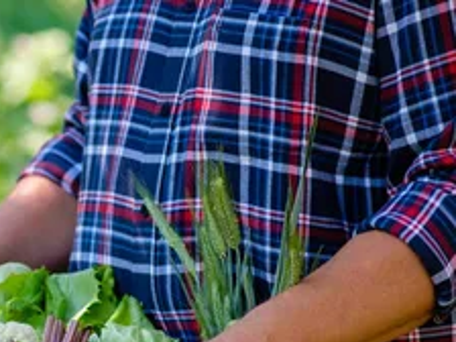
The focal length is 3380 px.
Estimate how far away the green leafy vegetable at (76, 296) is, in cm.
443.4
